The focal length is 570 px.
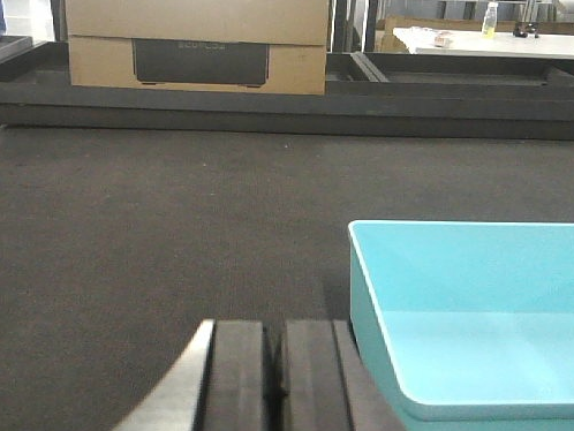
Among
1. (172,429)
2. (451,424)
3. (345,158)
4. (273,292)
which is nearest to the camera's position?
(172,429)

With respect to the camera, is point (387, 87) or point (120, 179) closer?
point (120, 179)

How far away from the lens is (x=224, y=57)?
1.03 metres

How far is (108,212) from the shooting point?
747mm

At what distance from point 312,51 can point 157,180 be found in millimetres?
397

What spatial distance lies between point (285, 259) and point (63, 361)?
0.27 meters

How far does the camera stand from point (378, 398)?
0.295 ft

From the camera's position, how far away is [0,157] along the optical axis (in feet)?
2.97

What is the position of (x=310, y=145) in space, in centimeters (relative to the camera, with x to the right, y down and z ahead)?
(4.2, -12.5, 102.3)

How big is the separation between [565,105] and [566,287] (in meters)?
0.63

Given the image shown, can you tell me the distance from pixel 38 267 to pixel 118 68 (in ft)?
1.68

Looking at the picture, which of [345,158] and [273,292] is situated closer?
[273,292]

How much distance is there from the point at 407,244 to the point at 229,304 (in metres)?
0.19

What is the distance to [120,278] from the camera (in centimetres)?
61.3

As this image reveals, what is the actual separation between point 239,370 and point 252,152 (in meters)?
0.89

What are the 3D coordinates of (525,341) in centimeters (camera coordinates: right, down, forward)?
(22.3, 11.8, 55.5)

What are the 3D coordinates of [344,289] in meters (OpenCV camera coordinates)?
(0.061, 0.079, 0.617)

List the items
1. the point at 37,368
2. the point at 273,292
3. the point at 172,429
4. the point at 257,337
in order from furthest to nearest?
the point at 273,292 → the point at 37,368 → the point at 257,337 → the point at 172,429

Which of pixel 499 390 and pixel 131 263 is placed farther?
pixel 131 263

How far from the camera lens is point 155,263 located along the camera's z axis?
64.3 cm

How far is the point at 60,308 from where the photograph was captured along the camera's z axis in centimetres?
56.0

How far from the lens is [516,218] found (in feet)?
2.63

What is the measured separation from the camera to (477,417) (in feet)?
1.14
